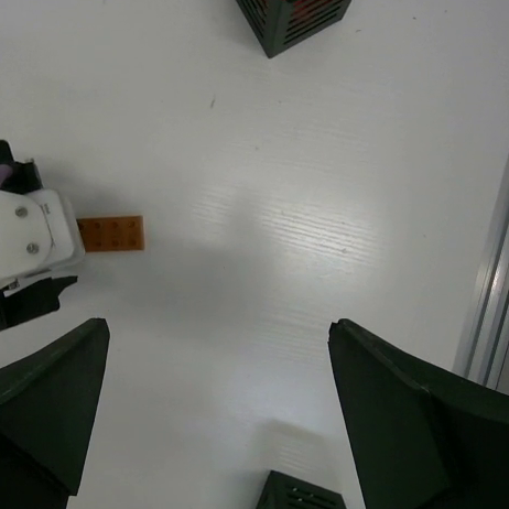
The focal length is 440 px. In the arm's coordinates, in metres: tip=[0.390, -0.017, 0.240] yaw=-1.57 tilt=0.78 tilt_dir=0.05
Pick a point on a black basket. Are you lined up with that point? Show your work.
Black basket: pixel (288, 499)
Where the gripper would land if lowered vertically: (235, 264)
Error right in the image ~ 0.047 m
Error up in the image ~ -0.209 m
Image right, in the arm's axes = (cos(yaw), sin(yaw)) = (cos(-1.57), sin(-1.57)) = (0.001, -1.000)
Image up, in the arm's axes = (-sin(yaw), cos(yaw)) = (1.000, 0.001)
Move = error right * image right + error up * image up = 0.047 * (0.001, -1.000) + (-0.209) * (1.000, 0.001) = (-0.209, -0.047) m
Target = tip + move = (0.390, -0.017) + (-0.209, -0.047) = (0.181, -0.064) m
Length of the move = sqrt((-0.209)**2 + (-0.047)**2) = 0.214 m
Lined up (within 0.02 m)? 0.214 >= 0.02, so no
